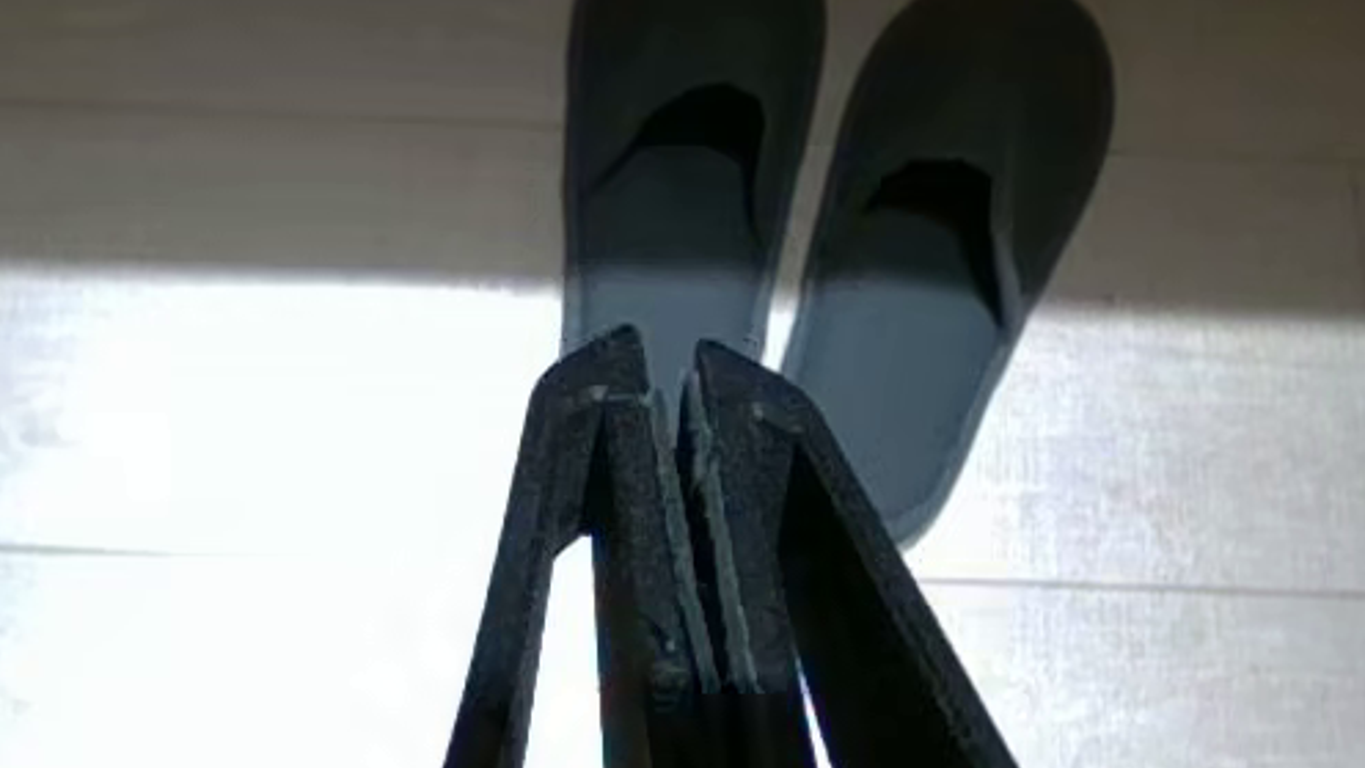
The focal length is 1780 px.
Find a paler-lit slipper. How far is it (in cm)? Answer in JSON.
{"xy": [970, 152], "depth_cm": 70.7}
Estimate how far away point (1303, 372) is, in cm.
75.5
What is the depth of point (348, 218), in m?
0.748
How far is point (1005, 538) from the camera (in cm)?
72.5
